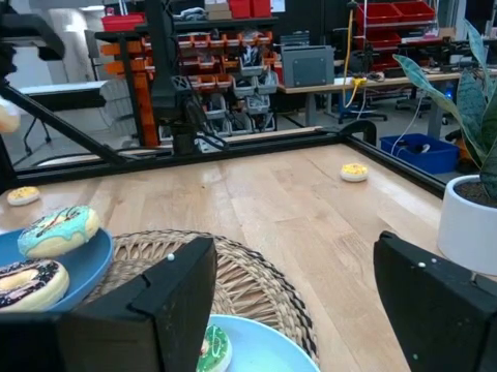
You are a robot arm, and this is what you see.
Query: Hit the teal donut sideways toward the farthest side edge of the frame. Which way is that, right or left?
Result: right
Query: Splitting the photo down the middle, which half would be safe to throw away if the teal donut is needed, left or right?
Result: right
